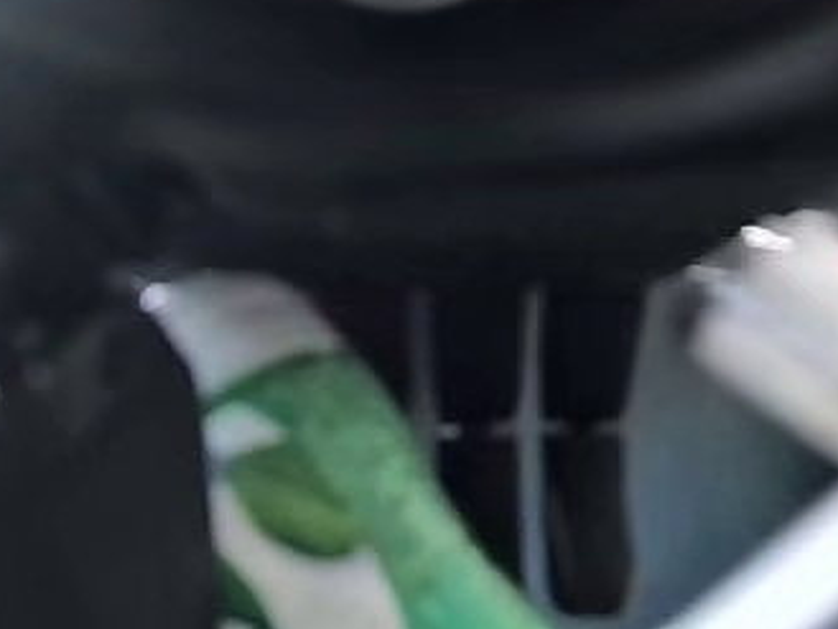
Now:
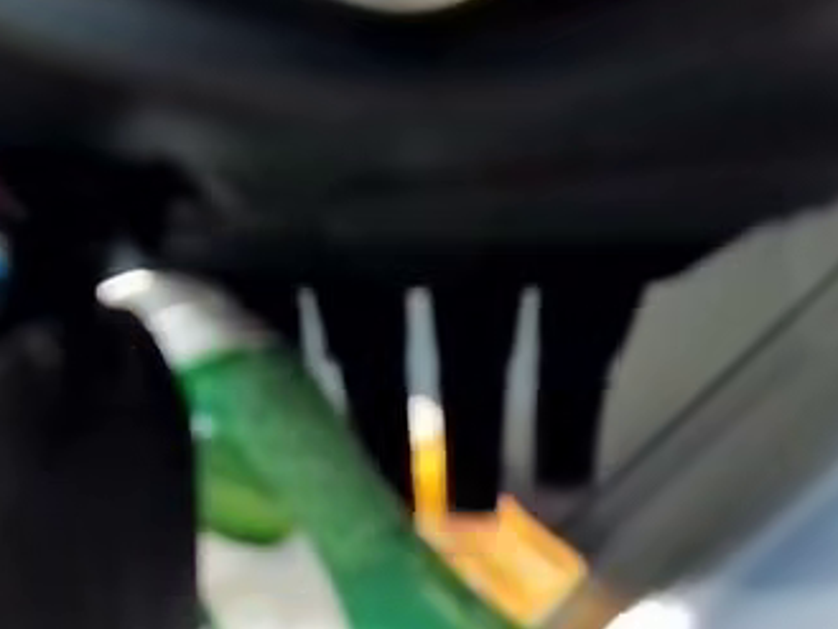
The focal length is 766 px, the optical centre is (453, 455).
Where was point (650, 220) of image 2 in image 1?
on the gripper
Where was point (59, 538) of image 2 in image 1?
on the gripper
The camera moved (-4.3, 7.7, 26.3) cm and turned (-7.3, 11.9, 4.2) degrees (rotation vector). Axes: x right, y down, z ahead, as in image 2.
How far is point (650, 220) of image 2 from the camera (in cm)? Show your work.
In image 1: it moves with the camera, so can't triangulate
Depth by eye ≈ 6.5 cm
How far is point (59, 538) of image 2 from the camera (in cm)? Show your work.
In image 1: it moves with the camera, so can't triangulate
Depth by eye ≈ 5.1 cm
